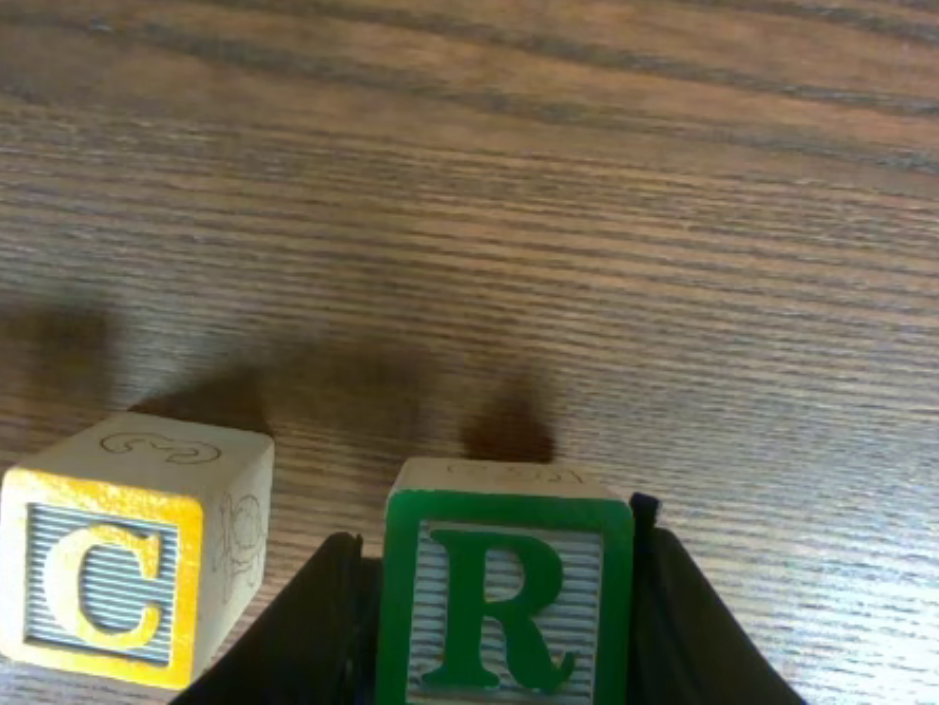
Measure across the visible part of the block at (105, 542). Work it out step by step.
Physical size ~ 4.0 cm
Edge pixels: (0, 525), (262, 569)
Size in the image = sqrt((262 - 0)**2 + (569 - 525)**2) = 266 px
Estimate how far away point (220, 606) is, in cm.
10.4
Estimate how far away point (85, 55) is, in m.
0.117
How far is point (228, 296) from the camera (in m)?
0.121
